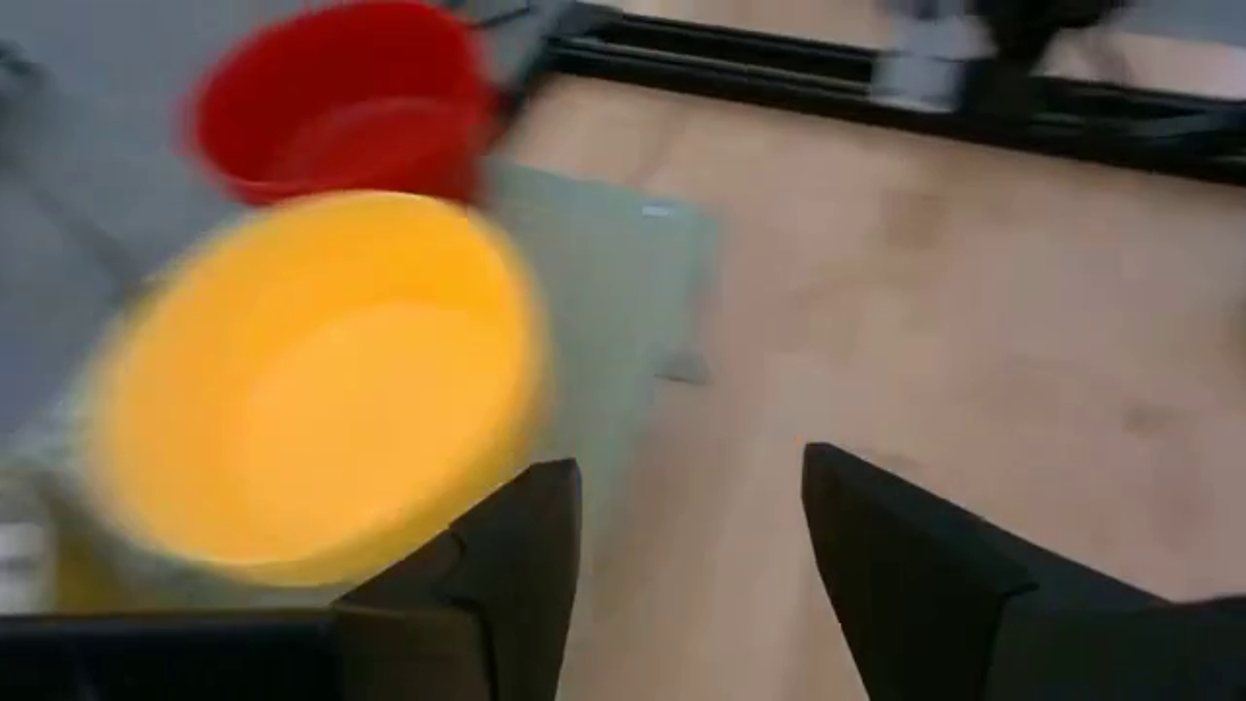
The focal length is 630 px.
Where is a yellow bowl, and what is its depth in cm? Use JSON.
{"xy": [318, 380], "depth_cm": 21.5}
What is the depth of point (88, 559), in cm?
18.5
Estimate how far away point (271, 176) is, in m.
0.26
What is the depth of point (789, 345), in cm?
39.4
